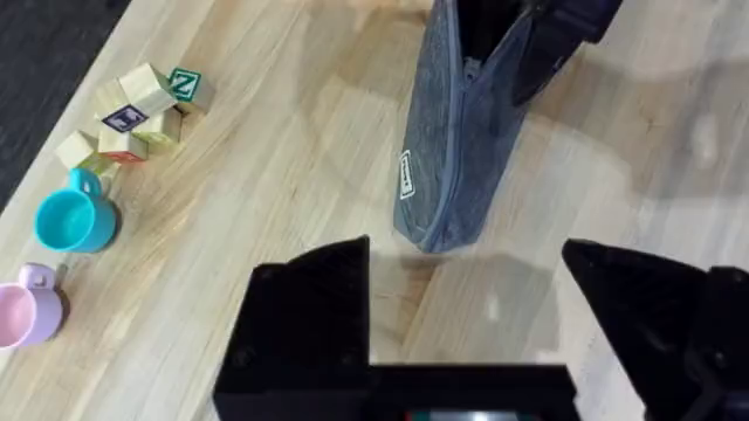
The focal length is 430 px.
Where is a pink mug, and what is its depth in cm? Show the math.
Location: (29, 298)
Edge pixels: (31, 263), (31, 344)
Size in pixels = 344 - 263 = 81 px
Real size ≈ 6.8 cm
Distance = focal length · real size / size in pixels = 430 · 6.8 / 81 = 36.1 cm
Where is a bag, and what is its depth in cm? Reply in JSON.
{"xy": [476, 77], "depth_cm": 29.8}
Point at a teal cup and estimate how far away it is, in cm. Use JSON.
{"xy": [76, 216], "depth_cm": 39.7}
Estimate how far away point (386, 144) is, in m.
0.397
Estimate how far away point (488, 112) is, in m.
0.314
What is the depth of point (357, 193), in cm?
39.0
